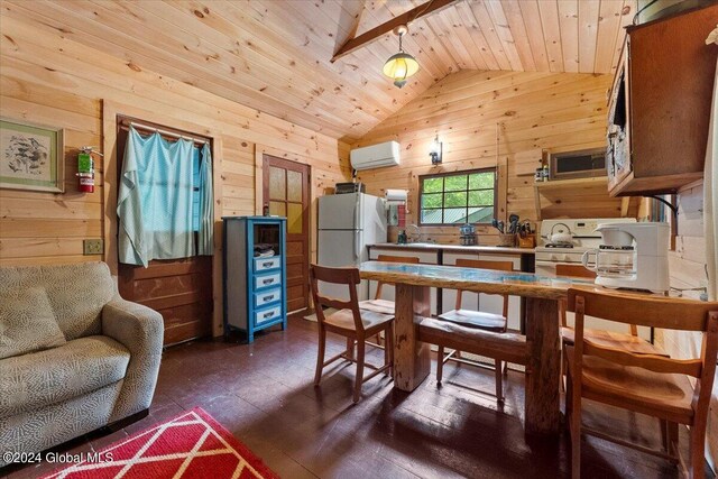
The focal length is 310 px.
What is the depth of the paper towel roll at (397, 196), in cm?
438.7
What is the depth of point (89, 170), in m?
2.31
